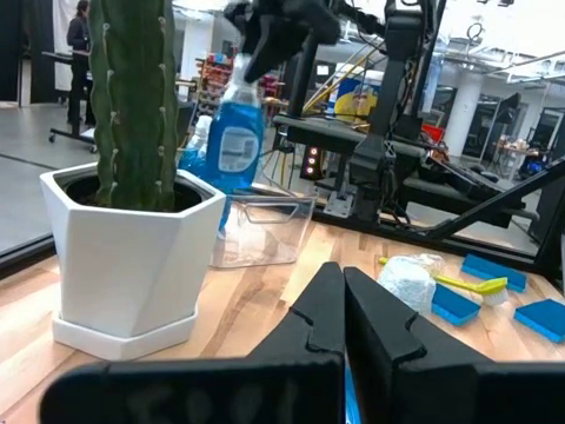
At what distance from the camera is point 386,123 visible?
0.674 m

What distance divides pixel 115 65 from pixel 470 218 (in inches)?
26.90

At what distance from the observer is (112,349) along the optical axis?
0.333 m

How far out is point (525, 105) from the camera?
3.689 metres

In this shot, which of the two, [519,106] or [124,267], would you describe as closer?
[124,267]

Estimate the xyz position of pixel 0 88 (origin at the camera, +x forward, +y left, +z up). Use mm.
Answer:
(4359, 3045, 1334)

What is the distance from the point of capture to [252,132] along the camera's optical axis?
472mm

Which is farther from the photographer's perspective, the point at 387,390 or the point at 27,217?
the point at 27,217

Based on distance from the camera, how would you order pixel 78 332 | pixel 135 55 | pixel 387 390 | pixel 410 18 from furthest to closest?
pixel 410 18 > pixel 78 332 > pixel 135 55 > pixel 387 390

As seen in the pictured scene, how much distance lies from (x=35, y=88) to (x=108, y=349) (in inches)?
207.17

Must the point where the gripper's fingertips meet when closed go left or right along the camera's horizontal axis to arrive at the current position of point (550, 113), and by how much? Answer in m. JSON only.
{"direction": "right", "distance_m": 2.684}

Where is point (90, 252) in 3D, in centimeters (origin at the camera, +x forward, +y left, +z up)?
(30.9, 15.0, -3.2)

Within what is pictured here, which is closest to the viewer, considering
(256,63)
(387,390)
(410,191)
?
(387,390)

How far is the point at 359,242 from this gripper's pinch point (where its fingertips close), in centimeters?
55.5

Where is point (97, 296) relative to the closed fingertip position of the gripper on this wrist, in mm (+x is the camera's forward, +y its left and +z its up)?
(218, 172, -50)

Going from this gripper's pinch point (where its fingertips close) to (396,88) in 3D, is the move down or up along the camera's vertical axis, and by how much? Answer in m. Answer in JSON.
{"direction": "up", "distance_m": 0.237}

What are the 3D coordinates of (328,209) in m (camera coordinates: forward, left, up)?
(0.785, -0.098, 0.006)

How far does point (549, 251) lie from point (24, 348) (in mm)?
830

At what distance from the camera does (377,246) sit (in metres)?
0.642

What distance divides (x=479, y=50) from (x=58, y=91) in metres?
4.852

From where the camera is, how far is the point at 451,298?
542 millimetres

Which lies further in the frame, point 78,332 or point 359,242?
point 359,242

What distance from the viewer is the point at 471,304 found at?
1.752 feet

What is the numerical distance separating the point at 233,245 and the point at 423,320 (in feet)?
1.444

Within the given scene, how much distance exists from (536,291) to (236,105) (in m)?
0.602

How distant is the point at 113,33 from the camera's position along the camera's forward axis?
26.3 cm

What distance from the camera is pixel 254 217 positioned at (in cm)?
51.4
